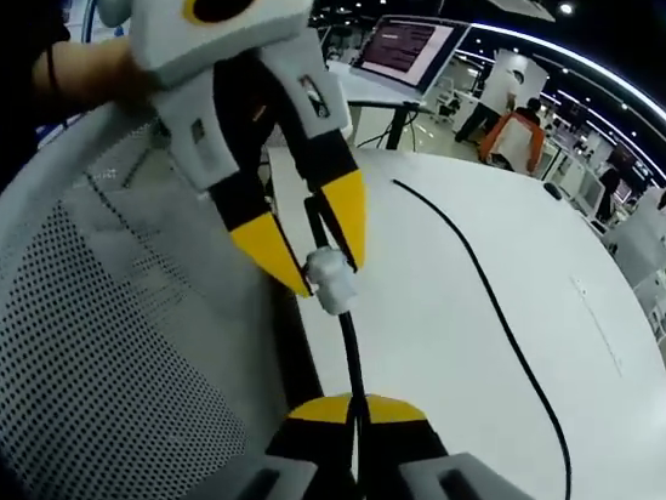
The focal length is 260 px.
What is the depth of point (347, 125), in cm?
10.2
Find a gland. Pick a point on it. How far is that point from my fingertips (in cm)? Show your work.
Where the fingertips would meet: at (370, 400), depth ~ 12.5 cm
Gland: at (328, 279), depth ~ 11.8 cm
Ahead = object depth - fingertip depth = 11.8 - 12.5 = -0.7 cm
Right of the fingertips ~ -2.0 cm
Down from the fingertips ~ -6.4 cm
Total distance = sqrt(ahead**2 + right**2 + down**2) = sqrt((-0.7)**2 + (-2.0)**2 + (-6.4)**2) = 6.7 cm
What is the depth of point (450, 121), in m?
3.826
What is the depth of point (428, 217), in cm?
41.9
